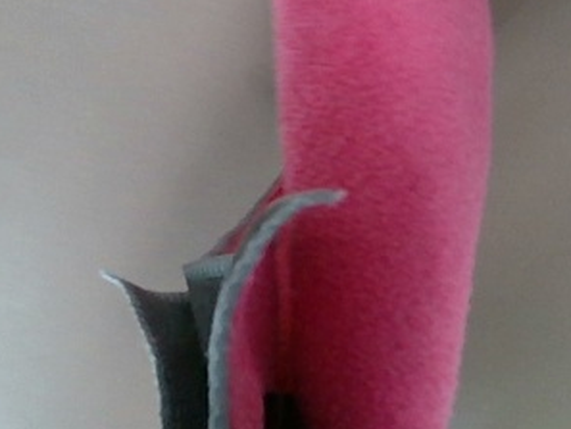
Operator: Is the spot at (425, 360) set back farther from the camera than the spot at (570, 374)?
Robot: Nope
Operator: Depth estimate for the spot at (268, 308), please. Use cm. No need to be exact. Digits only.
Robot: 16
Operator: Which is closer to the camera if you compare the spot at (102, 77) and the cloth at (379, 87)?
Robot: cloth at (379, 87)
Operator: Can you tell how far the spot at (527, 412) is from the camera? Use cm. No need to be exact. Digits only.
Robot: 44
Operator: i need the depth for the spot at (556, 262)
Use cm. No need to be exact. Digits only.
Robot: 36
